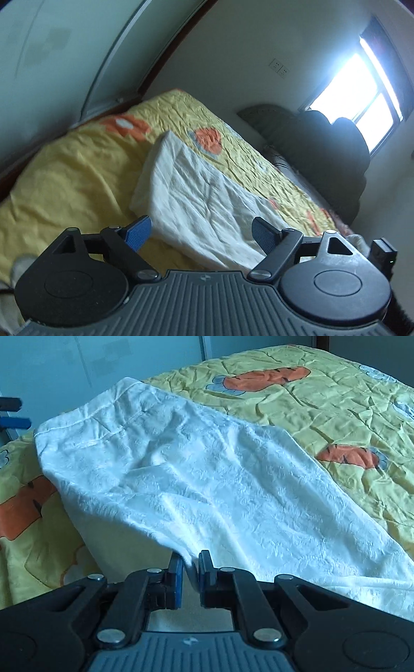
Prompt: i need the depth for the white pants seen at (x=211, y=478)
Response: 0.26 metres

Prompt: From this vantage point, how far off is the yellow bedspread seen at (x=389, y=427)?
Response: 0.32 metres

Prompt: Can you tell how far the spot at pixel (x=120, y=444) is from the camera?
Response: 0.32 metres

